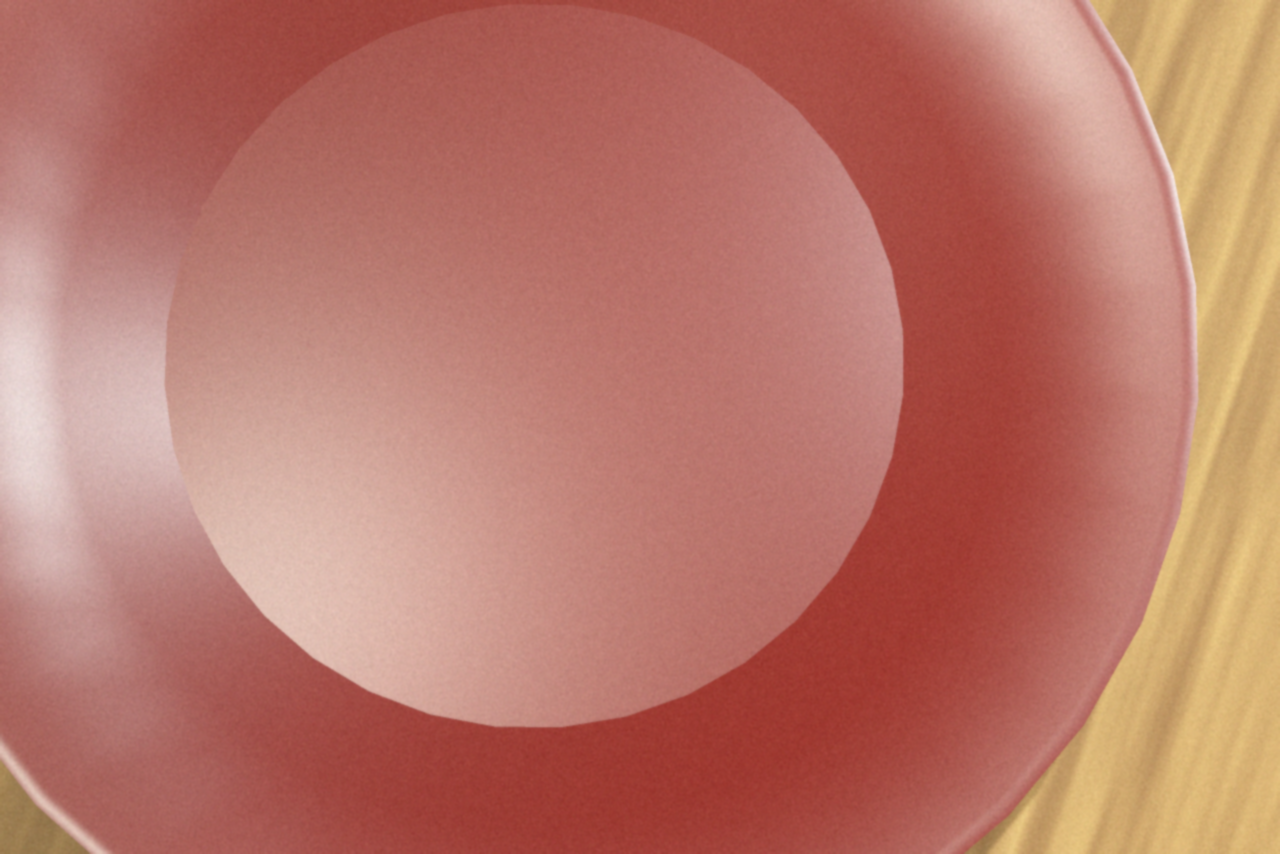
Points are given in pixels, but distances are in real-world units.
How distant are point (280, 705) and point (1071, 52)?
17.2cm

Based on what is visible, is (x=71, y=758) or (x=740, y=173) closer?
(x=71, y=758)

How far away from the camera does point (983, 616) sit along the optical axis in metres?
0.52

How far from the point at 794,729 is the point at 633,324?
0.245 ft

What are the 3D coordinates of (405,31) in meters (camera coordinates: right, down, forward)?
(-0.041, -0.069, 0.545)

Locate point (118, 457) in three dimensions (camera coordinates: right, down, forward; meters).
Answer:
(-0.088, 0.005, 0.527)

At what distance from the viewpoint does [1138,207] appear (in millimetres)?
522

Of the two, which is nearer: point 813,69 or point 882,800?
point 882,800

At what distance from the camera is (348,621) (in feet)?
1.73

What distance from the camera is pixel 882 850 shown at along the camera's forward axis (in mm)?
503

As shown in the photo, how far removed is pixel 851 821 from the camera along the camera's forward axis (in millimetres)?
507

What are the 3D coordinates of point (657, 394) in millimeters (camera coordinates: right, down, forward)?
(3, -6, 533)

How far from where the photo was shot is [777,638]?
0.53 meters

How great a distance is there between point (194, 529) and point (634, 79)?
0.11 m

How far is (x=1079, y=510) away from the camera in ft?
1.69

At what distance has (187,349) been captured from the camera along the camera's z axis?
0.53 m

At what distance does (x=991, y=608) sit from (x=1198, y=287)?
7.1cm

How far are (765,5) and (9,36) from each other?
129 millimetres

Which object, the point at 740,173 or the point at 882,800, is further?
the point at 740,173

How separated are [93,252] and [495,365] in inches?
2.79

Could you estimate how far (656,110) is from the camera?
54.2cm
